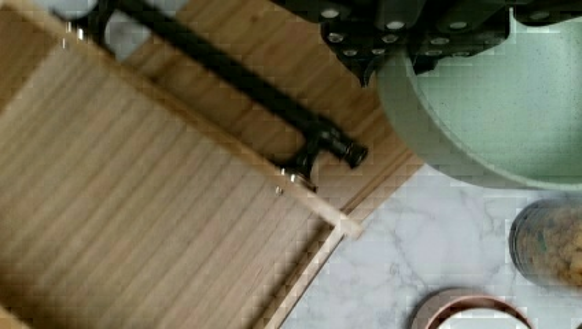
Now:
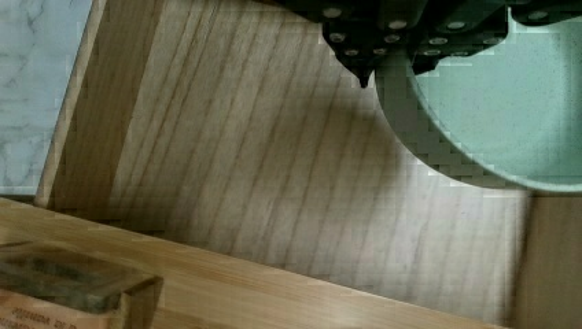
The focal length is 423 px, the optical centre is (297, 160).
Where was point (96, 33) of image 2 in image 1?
out of view
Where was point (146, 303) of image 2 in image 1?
out of view
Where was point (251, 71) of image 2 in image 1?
[94, 127]
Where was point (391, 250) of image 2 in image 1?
[142, 308]
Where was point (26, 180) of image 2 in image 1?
out of view
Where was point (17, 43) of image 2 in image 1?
out of view
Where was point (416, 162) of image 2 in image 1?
[191, 247]
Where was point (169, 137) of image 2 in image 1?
[11, 155]
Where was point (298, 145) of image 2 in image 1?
[106, 199]
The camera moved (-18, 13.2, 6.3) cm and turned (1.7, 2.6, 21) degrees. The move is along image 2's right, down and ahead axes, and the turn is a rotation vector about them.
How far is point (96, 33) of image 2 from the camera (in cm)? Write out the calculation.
Same point in image 1: out of view, so can't triangulate
Estimated depth ~ 26.7 cm
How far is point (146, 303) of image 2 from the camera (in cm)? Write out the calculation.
Same point in image 1: out of view, so can't triangulate
Estimated depth ~ 21.4 cm
